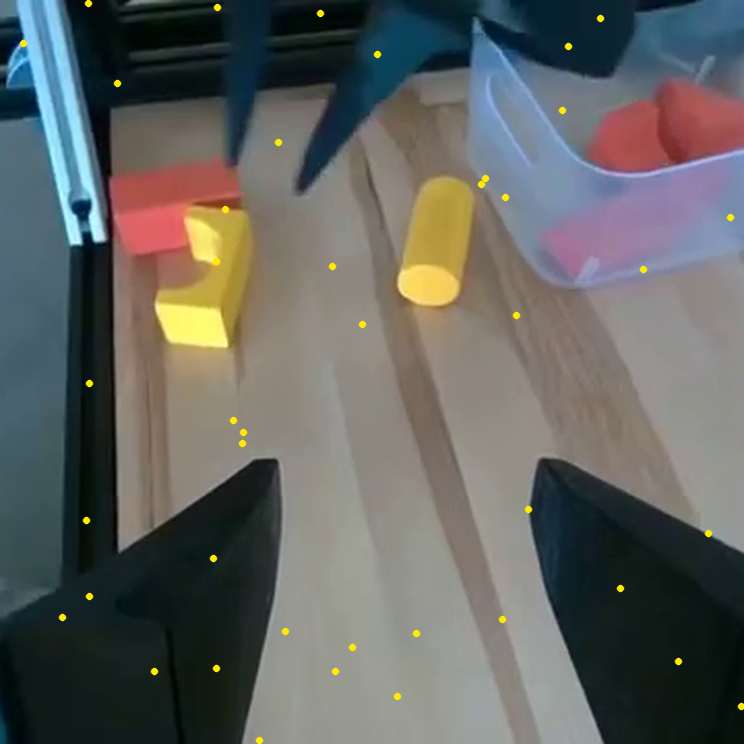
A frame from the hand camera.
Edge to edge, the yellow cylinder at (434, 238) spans 0.031 m.
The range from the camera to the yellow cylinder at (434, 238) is 0.317 m.
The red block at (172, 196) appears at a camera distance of 0.321 m.
